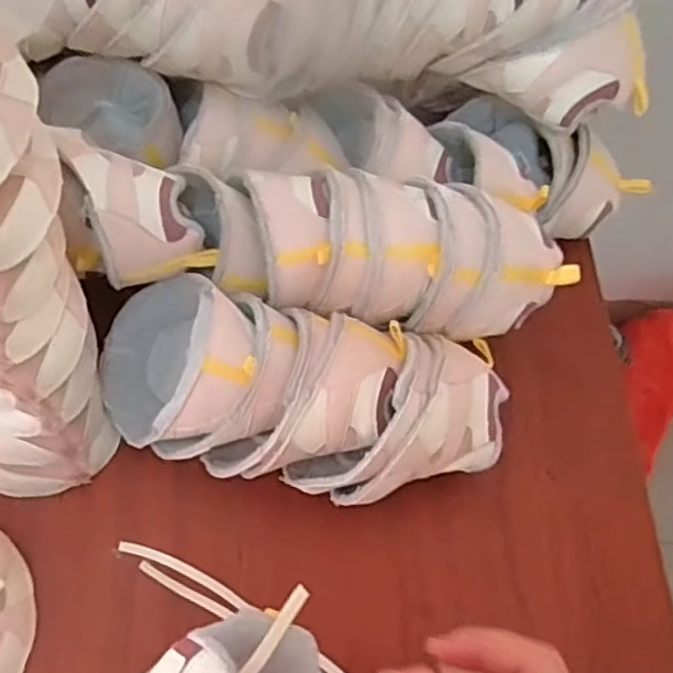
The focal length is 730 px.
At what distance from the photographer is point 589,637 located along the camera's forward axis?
18.67 inches

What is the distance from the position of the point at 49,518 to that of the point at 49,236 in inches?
7.71

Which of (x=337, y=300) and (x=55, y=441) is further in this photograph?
(x=337, y=300)

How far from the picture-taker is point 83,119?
23.41 inches

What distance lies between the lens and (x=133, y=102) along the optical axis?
23.11 inches

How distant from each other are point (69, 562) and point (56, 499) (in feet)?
0.15

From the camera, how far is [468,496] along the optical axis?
50.7cm

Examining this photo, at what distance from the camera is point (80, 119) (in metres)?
0.60

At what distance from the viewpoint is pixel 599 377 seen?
1.826 feet

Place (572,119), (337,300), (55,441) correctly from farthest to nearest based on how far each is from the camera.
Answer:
(572,119)
(337,300)
(55,441)

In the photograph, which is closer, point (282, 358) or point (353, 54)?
point (282, 358)

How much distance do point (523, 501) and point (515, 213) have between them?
0.20 m

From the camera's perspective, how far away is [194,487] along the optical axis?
48.8 centimetres

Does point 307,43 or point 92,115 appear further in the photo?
point 92,115

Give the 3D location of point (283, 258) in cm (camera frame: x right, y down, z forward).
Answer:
(-3.5, -5.0, 47.8)

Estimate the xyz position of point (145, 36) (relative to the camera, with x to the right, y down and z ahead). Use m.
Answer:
(-0.131, -0.203, 0.507)

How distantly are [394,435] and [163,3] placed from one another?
0.32 meters

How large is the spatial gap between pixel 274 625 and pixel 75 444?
214 millimetres

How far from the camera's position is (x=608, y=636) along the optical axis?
47.6 cm

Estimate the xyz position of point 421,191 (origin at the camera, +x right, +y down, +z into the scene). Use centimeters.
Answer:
(5.4, -9.3, 48.8)

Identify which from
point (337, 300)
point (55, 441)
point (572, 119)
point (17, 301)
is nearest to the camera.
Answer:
point (17, 301)

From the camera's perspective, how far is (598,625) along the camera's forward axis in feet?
1.56

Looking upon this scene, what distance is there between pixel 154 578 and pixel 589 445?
32.2cm
